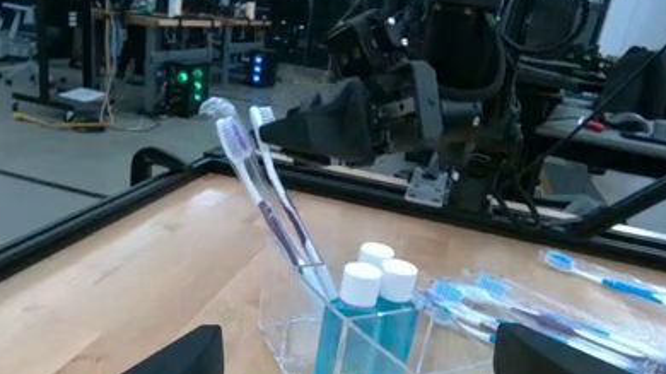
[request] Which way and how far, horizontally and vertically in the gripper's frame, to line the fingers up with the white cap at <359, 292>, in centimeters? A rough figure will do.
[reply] You'd move 2 centimeters right and 8 centimeters down.
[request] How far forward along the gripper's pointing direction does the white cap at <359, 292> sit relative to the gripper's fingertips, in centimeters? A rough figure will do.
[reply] Approx. 20 centimeters.
